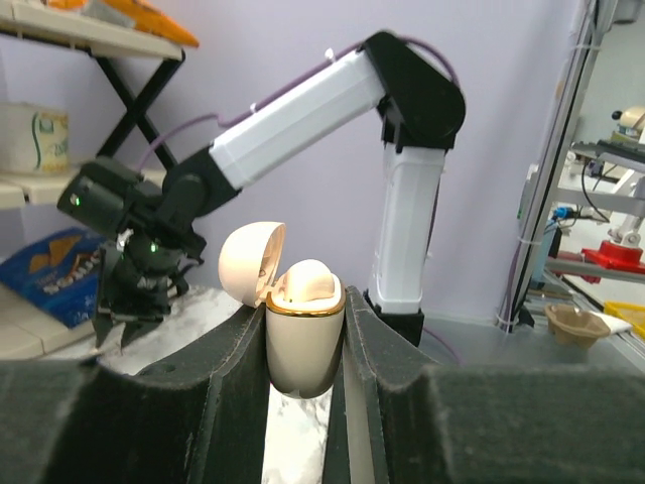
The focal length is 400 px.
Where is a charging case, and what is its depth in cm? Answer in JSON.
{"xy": [303, 330], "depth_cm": 10.1}
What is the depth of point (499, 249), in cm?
76.8
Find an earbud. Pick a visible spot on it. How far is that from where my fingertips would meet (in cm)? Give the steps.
Where the fingertips would meet: pixel (308, 296), depth ≈ 14.9 cm
Earbud: pixel (307, 281), depth ≈ 11.5 cm
Forward = object depth - fingertip depth = 11.5 - 14.9 = -3.4 cm
Right of the fingertips ≈ 0.1 cm
Down from the fingertips ≈ -0.9 cm
Straight-line distance = √(forward² + right² + down²) = √((-3.4)² + 0.1² + (-0.9)²) = 3.5 cm
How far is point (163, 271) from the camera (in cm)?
44.0
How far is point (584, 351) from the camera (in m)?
0.732
